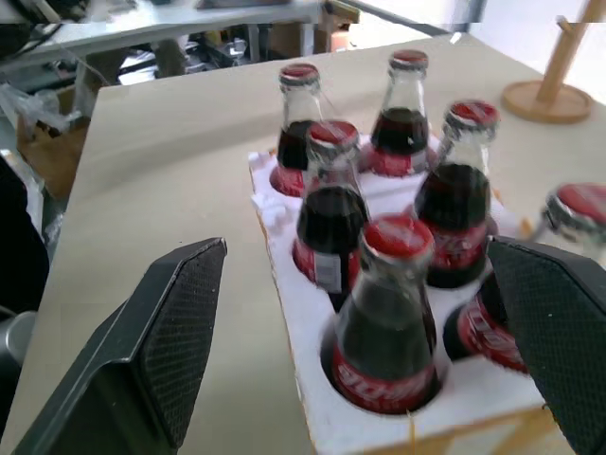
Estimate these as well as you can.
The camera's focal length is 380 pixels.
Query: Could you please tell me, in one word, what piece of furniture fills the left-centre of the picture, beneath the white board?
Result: Table
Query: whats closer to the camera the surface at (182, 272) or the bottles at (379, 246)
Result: surface at (182, 272)
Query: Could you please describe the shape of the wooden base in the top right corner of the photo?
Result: The wooden base is round and flat, like a disc.
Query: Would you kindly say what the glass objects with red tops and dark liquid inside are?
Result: Bottles of cola
